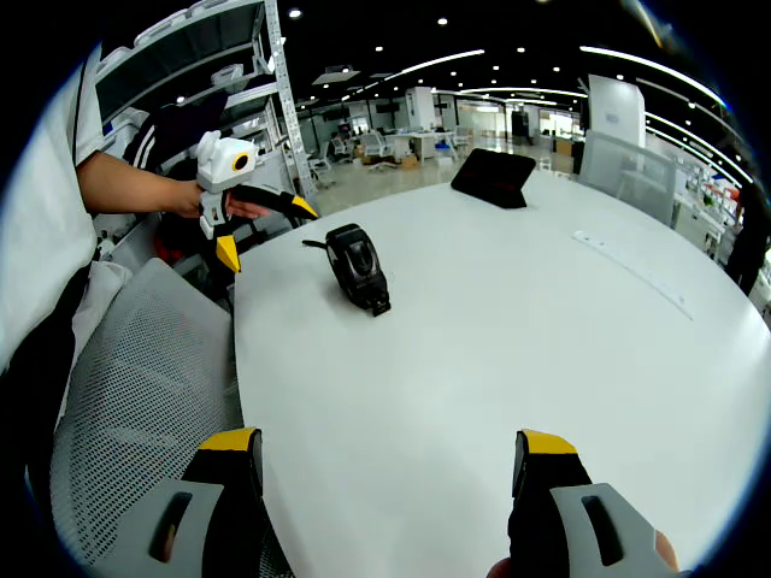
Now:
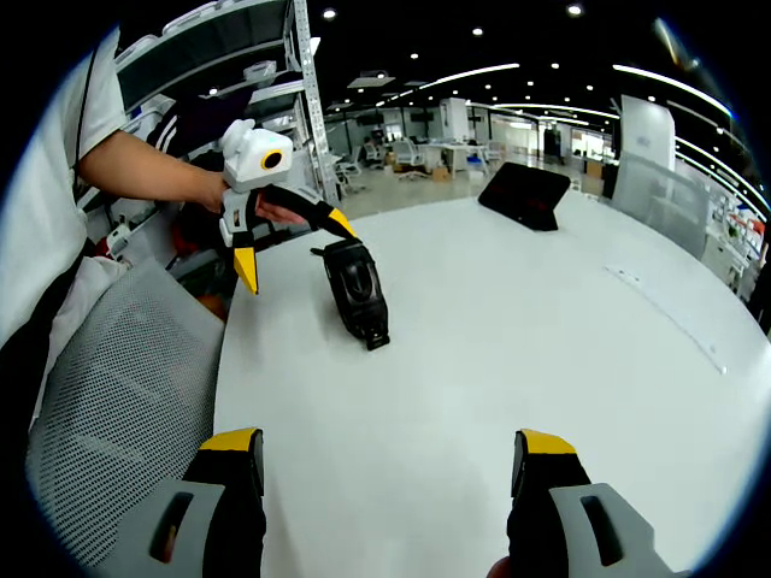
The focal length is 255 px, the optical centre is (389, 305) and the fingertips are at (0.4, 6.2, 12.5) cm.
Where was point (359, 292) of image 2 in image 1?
[363, 267]
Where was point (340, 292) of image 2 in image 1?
[344, 269]
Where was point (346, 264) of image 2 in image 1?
[350, 244]
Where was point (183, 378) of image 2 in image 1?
[201, 367]
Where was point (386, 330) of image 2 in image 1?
[388, 298]
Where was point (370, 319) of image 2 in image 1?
[373, 290]
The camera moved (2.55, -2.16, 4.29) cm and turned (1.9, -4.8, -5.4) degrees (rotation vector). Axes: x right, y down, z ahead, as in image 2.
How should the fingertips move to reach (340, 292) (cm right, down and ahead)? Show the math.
In image 1: (344, 269)
Lens distortion: small
With the camera's turn undone = (344, 269) rotated by (-1.9, 4.8, 5.4) degrees = (369, 275)
Disparity in x = 369 - 340 = 29 px
Pixels from centre = 369 - 389 = -20 px
Depth = (focal length * move right - pixels from centre * move ahead) / disparity = (255 * 2.55 - (-20) * 4.29) / 29 = (650.25 - (-85.8)) / 29 = 736.05 / 29 = 25.4 cm
Right of the camera ≈ -5.0 cm
Down from the camera ≈ -1.4 cm
From the fingertips = (right, down, depth) - fingertips = (-5.0, -1.4, 25.4) - (0.4, 6.2, 12.5) = (-5.4, -7.6, 12.9) cm
Between the fingers? no
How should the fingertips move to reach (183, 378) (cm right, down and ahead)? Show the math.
In image 1: (201, 367)
Lens distortion: too large to triangulate
Depth ≈ 21.0 cm
Right of the camera ≈ -23.3 cm
Down from the camera ≈ 8.3 cm
From the fingertips = (right, down, depth) - fingertips = (-23.3, 8.3, 21.0) - (0.4, 6.2, 12.5) = (-23.7, 2.1, 8.5) cm
Between the fingers? no
